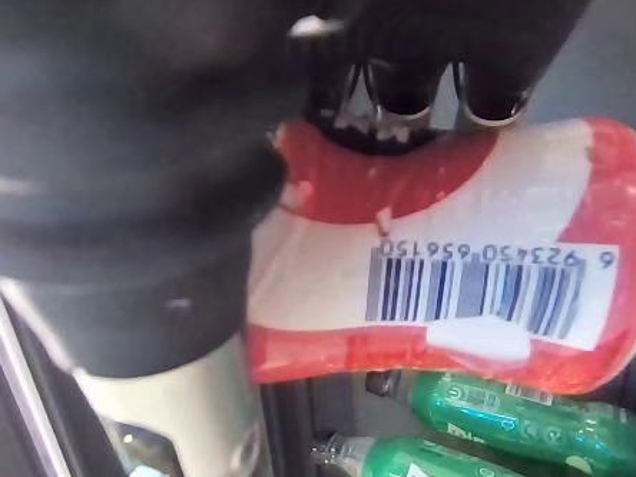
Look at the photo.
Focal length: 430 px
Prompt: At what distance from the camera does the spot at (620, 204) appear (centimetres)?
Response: 7.8 cm

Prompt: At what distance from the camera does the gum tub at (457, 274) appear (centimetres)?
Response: 8.4 cm

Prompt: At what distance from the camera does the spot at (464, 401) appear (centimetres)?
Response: 31.5 cm

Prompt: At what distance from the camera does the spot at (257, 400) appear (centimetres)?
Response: 8.1 cm

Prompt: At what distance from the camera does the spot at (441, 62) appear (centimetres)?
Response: 7.9 cm

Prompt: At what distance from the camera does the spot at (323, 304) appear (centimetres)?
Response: 8.7 cm

